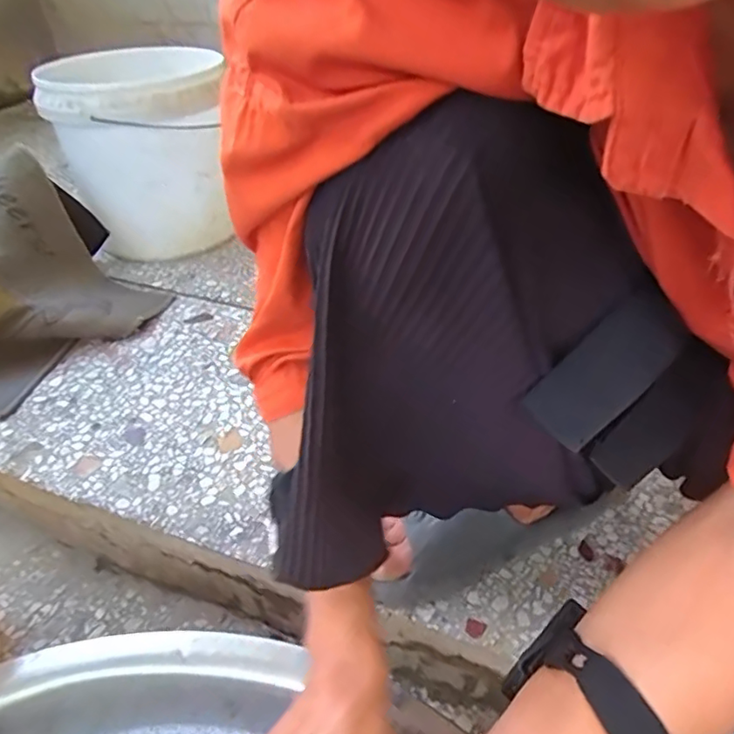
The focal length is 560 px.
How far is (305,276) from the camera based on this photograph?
0.899 feet

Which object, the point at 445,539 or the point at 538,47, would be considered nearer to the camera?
the point at 538,47

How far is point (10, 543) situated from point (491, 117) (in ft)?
2.33

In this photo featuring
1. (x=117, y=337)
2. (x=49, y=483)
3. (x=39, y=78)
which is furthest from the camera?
(x=39, y=78)

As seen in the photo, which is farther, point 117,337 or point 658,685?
point 117,337

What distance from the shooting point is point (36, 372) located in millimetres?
731

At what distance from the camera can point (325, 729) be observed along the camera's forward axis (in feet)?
0.85

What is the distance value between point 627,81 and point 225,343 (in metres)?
0.68

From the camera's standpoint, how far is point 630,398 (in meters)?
0.24

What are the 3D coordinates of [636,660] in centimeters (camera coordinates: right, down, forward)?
(12.7, 13.8, 26.5)

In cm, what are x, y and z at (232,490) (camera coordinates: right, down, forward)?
(-13.9, 12.8, 57.6)

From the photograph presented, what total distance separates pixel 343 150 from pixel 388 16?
49 millimetres

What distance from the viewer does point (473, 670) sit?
0.48m

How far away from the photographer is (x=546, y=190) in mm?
211

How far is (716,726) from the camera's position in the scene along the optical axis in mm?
248

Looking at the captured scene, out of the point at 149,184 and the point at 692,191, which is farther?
the point at 149,184

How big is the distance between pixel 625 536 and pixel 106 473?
0.52 metres

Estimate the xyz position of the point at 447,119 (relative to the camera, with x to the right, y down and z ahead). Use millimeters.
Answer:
(28, -87, 198)

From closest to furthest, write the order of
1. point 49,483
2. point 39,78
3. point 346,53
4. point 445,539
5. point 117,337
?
point 346,53
point 445,539
point 49,483
point 117,337
point 39,78

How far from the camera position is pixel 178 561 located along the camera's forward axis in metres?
0.56

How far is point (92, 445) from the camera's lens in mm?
623

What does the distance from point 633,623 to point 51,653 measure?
38.9cm

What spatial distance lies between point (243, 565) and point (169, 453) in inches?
6.64
